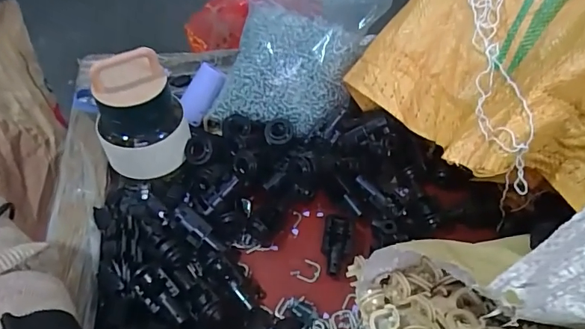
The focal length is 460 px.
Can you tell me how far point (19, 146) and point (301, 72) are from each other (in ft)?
2.037

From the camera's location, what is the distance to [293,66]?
0.428 metres

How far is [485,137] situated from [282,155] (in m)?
0.175

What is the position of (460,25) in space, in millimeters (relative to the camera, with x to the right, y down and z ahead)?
(143, -117, 387)

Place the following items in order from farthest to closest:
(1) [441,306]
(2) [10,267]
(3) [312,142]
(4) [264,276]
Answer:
(3) [312,142], (4) [264,276], (1) [441,306], (2) [10,267]

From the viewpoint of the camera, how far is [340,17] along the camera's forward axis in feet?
1.471

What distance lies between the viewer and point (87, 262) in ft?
1.243

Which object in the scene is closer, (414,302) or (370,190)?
(414,302)

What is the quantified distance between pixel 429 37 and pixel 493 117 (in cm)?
9.9

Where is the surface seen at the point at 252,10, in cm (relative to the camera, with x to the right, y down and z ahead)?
(-4.0, -15.5, 46.5)

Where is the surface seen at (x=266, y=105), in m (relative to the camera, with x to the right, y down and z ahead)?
(-0.025, -0.056, 0.442)

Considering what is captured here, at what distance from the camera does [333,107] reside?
45.0 cm

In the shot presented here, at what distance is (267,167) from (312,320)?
0.457 ft

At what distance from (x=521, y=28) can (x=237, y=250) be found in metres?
0.301

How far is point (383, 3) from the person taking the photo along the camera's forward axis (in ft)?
1.487

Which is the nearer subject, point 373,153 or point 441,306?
point 441,306

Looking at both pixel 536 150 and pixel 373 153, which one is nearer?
pixel 536 150

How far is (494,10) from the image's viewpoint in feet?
1.221

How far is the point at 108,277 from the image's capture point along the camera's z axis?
370 mm

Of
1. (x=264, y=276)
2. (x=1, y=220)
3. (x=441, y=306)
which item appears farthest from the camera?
(x=264, y=276)

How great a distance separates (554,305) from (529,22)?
235 mm

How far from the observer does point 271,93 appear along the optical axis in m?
0.433

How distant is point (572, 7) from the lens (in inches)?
14.29
